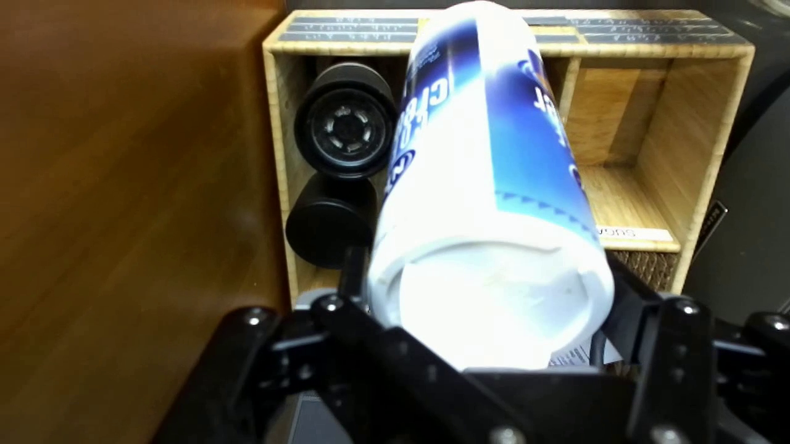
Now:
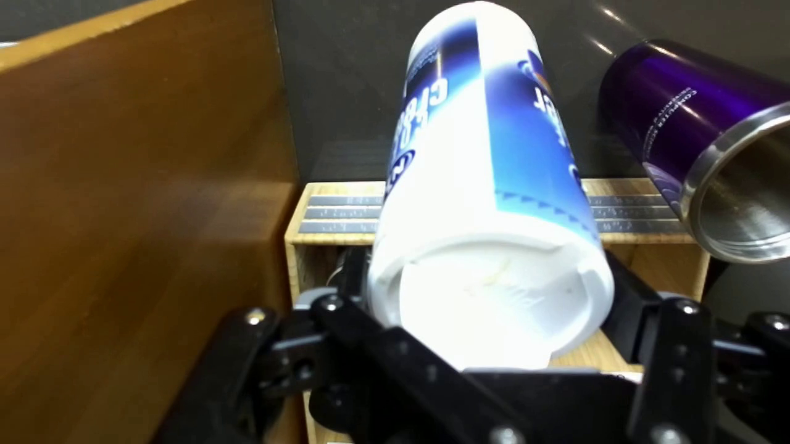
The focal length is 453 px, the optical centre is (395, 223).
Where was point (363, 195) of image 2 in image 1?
[356, 17]
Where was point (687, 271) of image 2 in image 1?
[717, 99]
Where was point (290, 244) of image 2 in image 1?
[269, 53]
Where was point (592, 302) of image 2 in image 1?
moved
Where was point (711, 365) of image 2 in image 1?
on the gripper
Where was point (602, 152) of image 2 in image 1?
out of view
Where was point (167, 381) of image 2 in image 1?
[93, 79]
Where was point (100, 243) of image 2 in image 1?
out of view
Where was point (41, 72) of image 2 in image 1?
out of view
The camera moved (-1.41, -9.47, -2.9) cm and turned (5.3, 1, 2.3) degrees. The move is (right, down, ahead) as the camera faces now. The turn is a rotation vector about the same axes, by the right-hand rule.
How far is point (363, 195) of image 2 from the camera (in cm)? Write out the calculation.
Same point in image 1: (356, 17)
Lens distortion: small
Without the rotation = (356, 17) rotated by (-5.3, -1, -2.3) degrees = (342, 67)
Parallax in y = 67 − 195 = -128 px
Pixels from centre = 67 − 223 = -156 px
Depth = (focal length × move down − pixels from centre × move ahead) / parallax = (453 × (-9.47) − (-156) × (-2.9)) / (-128) = (-4289.91 − 452.4) / (-128) = -4742.31 / (-128) = 37.0 cm
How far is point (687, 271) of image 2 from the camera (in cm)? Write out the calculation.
Same point in image 1: (717, 99)
Lens distortion: small
Without the rotation = (717, 99) rotated by (-5.3, -1, -2.3) degrees = (694, 132)
Parallax in y = 132 − 271 = -139 px
Pixels from centre = 132 − 223 = -91 px
Depth = (focal length × move down − pixels from centre × move ahead) / parallax = (453 × (-9.47) − (-91) × (-2.9)) / (-139) = (-4289.91 − 263.9) / (-139) = -4553.81 / (-139) = 32.8 cm
